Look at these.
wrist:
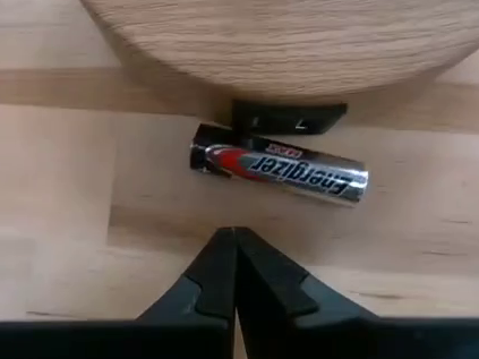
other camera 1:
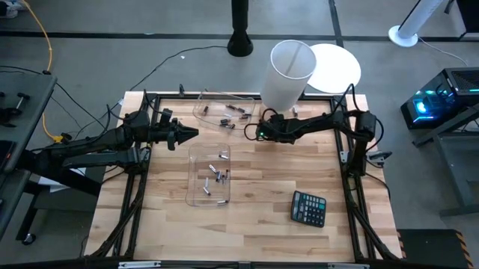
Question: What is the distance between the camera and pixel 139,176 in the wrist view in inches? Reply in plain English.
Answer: The depth of pixel 139,176 in the wrist view is 4.6 inches.

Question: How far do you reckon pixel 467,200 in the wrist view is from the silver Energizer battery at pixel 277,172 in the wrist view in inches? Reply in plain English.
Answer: The segment joining pixel 467,200 in the wrist view and the silver Energizer battery at pixel 277,172 in the wrist view has a length of 2.4 inches.

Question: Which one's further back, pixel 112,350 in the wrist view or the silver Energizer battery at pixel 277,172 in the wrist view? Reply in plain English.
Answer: Of pixel 112,350 in the wrist view and the silver Energizer battery at pixel 277,172 in the wrist view, the one farther from the camera is the silver Energizer battery at pixel 277,172 in the wrist view.

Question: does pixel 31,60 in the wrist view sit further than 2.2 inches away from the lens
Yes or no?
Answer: Yes.

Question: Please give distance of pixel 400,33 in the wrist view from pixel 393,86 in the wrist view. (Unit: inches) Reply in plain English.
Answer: The estimated distance from pixel 393,86 in the wrist view to pixel 400,33 in the wrist view is 0.5 inches.

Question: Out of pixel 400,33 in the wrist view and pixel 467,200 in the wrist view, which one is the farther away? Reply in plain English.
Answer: Comparing how far pixel 400,33 in the wrist view and pixel 467,200 in the wrist view are from the camera, the farther is pixel 467,200 in the wrist view.

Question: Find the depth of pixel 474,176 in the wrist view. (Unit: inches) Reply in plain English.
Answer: Pixel 474,176 in the wrist view appears at a camera distance of 4.8 inches.

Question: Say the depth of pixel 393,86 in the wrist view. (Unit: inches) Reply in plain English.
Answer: Looking through the camera, pixel 393,86 in the wrist view is about 3.6 inches away.

